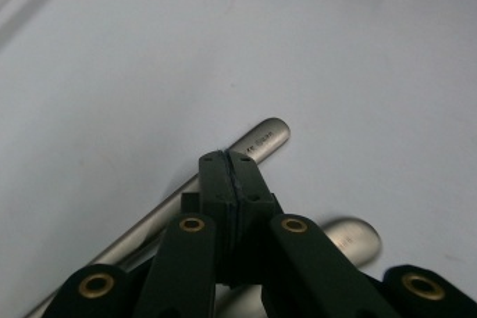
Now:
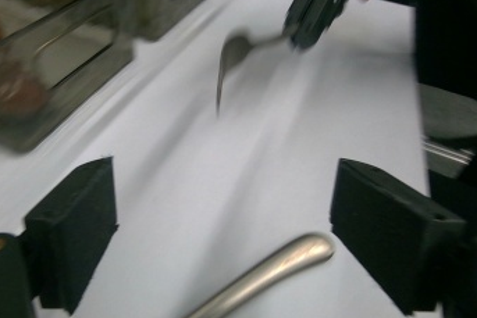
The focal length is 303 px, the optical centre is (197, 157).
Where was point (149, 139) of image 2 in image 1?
[78, 59]
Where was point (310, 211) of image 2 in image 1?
[336, 170]
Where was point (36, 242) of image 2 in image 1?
on the gripper
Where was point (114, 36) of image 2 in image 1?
out of view
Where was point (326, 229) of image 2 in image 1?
[360, 200]
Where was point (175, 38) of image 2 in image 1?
out of view
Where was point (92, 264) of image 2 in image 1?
on the gripper
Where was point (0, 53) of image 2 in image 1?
out of view
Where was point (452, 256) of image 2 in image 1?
on the gripper
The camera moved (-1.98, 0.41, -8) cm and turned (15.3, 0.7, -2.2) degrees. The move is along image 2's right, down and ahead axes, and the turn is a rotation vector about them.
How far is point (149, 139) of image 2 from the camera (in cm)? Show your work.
Match in image 1: (78, 59)
Lens distortion: small
Without the rotation = (78, 59) rotated by (-15.3, -0.7, 2.2) degrees = (82, 139)
Parallax in x = 82 - 149 = -67 px
Pixels from centre = 82 - 197 = -115 px
Depth = (focal length · move right - pixels from centre · move ahead) / parallax = (303 · (-1.98) - (-115) · (-8)) / (-67) = (-599.94 - 920) / (-67) = -1519.94 / (-67) = 22.7 cm
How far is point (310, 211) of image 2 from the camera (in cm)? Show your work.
Match in image 1: (336, 170)
Lens distortion: small
Without the rotation = (336, 170) rotated by (-15.3, -0.7, 2.2) degrees = (336, 259)
Parallax in y = 259 - 211 = 48 px
Pixels from centre = 259 - 157 = 102 px
Depth = (focal length · move down - pixels from centre · move ahead) / parallax = (303 · 0.41 - 102 · (-8)) / 48 = (124.23 - (-816)) / 48 = 940.23 / 48 = 19.6 cm
